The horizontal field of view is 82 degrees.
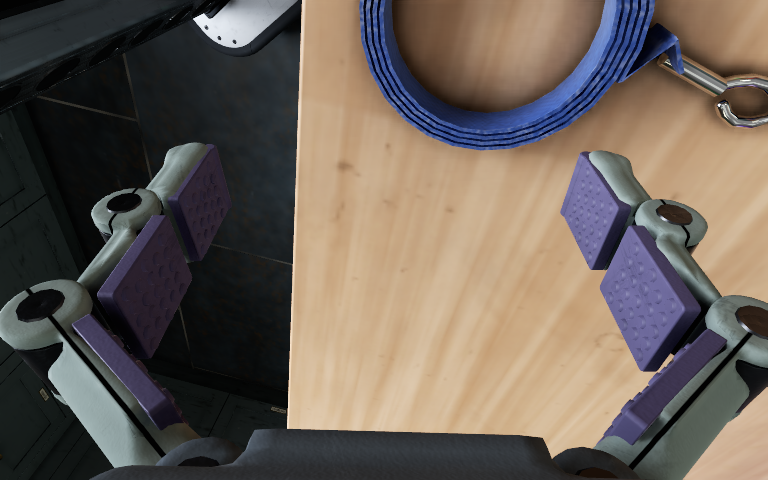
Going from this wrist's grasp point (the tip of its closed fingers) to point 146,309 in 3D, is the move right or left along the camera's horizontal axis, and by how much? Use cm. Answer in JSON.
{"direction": "left", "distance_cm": 5.6}

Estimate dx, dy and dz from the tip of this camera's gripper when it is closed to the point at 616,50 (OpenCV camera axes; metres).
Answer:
(0.085, -0.053, 0.031)

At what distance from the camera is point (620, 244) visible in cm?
10.8

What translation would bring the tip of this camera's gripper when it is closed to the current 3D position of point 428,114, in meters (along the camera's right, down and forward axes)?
(0.016, -0.037, 0.061)

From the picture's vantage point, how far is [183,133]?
1.360 meters

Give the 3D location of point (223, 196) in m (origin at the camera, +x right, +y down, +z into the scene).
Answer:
(-0.050, -0.014, 0.139)

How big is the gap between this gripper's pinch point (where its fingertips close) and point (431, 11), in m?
0.096

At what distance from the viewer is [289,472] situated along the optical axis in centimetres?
5.1

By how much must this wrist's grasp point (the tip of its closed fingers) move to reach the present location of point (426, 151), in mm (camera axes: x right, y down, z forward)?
(18, -27, 95)

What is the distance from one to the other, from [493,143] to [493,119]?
0.013 metres

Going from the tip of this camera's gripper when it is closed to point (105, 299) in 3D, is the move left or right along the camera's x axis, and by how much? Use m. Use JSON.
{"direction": "left", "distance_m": 0.058}

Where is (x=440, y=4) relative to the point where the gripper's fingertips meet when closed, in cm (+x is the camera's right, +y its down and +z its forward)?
(2.0, -8.0, 5.0)

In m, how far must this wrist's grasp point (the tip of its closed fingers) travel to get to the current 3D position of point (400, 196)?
0.116

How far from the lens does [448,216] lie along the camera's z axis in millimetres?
257

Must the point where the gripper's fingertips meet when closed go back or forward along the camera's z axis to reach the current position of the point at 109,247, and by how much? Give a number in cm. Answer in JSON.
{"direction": "back", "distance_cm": 4.0}

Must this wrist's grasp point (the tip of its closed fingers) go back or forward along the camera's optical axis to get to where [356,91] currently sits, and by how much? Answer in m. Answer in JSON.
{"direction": "forward", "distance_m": 0.081}

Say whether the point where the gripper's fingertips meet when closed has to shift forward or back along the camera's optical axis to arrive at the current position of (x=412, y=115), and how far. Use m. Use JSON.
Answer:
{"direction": "forward", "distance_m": 0.062}

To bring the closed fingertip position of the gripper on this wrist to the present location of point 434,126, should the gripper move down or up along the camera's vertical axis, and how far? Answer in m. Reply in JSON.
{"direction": "up", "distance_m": 0.032}

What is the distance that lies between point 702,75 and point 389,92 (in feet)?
0.417
